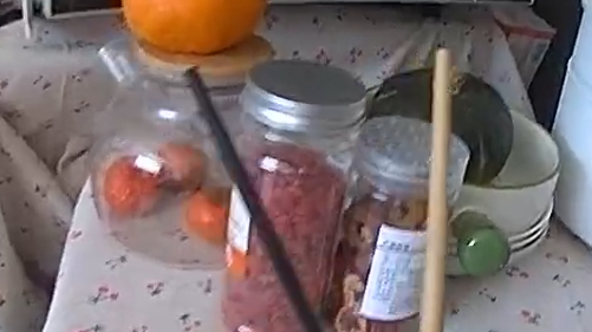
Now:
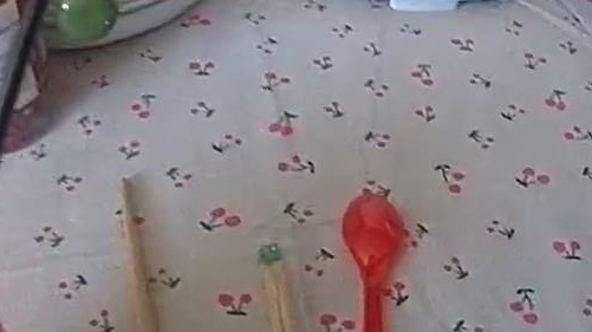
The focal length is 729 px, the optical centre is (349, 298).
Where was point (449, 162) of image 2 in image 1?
out of view
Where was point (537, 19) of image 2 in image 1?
out of view
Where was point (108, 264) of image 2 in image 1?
out of view
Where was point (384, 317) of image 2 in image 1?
out of view
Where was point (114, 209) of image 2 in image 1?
out of view
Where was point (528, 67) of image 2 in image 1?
out of view
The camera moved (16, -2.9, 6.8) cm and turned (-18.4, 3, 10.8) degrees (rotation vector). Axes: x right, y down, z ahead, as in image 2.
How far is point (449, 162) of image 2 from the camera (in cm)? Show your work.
In image 1: out of view, so can't triangulate
Depth ≈ 34.6 cm
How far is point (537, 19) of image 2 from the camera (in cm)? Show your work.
In image 1: out of view, so can't triangulate
Depth ≈ 42.5 cm
